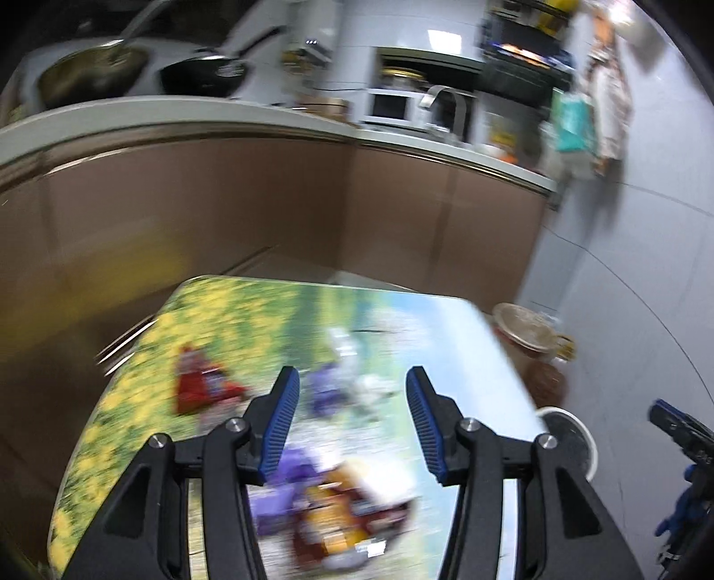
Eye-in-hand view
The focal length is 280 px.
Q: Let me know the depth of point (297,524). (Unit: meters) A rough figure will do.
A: It's 0.15 meters away.
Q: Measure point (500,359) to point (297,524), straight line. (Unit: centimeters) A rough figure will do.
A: They're about 38 centimeters apart.
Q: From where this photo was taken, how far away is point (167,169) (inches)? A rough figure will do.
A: Its depth is about 13 inches.
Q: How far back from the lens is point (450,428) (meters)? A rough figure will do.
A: 0.08 meters.
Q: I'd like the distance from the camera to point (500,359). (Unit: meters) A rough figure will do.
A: Close to 0.40 meters.
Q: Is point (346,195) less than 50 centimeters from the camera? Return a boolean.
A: False
